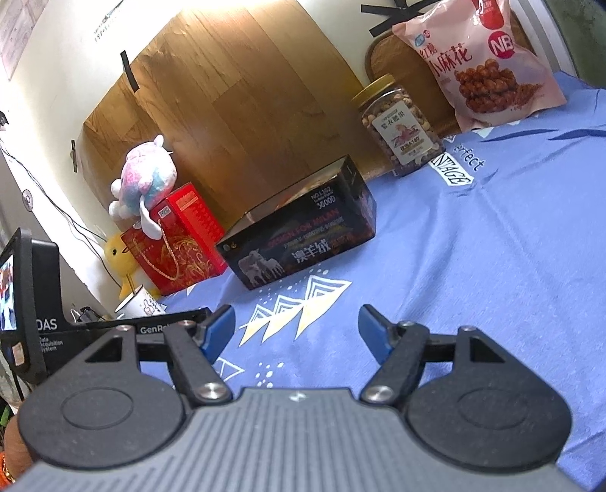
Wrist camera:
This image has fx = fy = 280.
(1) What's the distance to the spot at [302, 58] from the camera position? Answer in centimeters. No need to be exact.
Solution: 43 centimeters
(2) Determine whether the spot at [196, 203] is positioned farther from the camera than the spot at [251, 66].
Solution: yes
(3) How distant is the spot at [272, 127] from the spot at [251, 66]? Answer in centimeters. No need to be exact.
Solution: 13 centimeters
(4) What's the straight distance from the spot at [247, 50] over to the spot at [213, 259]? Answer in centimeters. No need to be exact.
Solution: 42 centimeters
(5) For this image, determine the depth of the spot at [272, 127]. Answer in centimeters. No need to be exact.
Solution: 52 centimeters
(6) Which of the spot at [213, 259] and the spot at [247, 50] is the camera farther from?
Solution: the spot at [213, 259]
